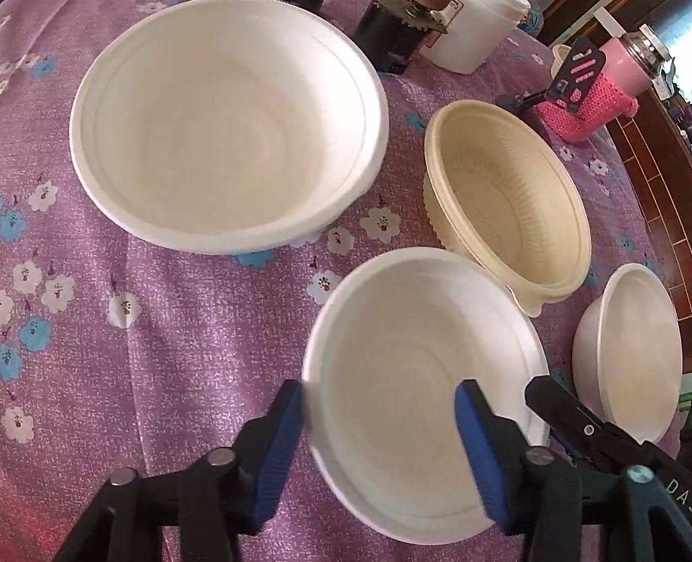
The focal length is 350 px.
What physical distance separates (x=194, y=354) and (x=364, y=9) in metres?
0.35

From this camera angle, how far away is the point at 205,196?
17.0cm

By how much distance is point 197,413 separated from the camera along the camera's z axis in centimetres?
14.1

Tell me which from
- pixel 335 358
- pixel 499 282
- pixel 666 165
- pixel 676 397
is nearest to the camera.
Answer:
pixel 335 358

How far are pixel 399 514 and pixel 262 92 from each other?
230 millimetres

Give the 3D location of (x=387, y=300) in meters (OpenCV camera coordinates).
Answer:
(0.018, 0.008, 0.155)

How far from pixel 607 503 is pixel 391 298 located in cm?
11.9

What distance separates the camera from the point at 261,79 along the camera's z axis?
182 mm

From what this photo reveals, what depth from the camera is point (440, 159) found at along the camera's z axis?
17.4 cm

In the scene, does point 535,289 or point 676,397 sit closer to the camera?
point 535,289

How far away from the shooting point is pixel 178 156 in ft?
0.55

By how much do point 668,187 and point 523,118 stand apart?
770 millimetres

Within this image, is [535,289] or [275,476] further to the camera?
[535,289]

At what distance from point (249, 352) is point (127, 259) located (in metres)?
0.08

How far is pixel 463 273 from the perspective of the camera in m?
0.16

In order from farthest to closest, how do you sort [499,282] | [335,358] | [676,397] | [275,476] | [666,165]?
[666,165] → [676,397] → [499,282] → [335,358] → [275,476]

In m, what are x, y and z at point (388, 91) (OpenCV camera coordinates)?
(0.031, -0.151, 0.250)

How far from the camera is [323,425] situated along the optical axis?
0.12m

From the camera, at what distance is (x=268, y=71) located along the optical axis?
17.9 centimetres

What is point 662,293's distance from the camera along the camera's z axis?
0.22 metres

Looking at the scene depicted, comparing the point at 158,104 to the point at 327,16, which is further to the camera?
the point at 327,16

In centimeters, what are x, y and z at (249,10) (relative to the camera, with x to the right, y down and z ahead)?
(-5.7, -15.0, 14.8)

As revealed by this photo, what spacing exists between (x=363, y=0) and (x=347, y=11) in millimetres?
46
